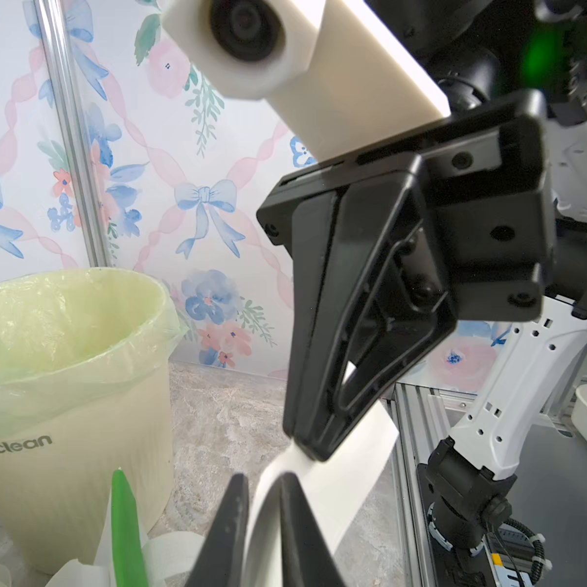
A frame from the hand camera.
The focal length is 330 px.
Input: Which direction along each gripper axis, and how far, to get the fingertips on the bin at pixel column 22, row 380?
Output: Shift 8.0 in to the left, 3.7 in down and 6.1 in forward.
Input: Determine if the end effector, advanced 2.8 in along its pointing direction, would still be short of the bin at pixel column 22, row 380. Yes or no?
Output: Yes.
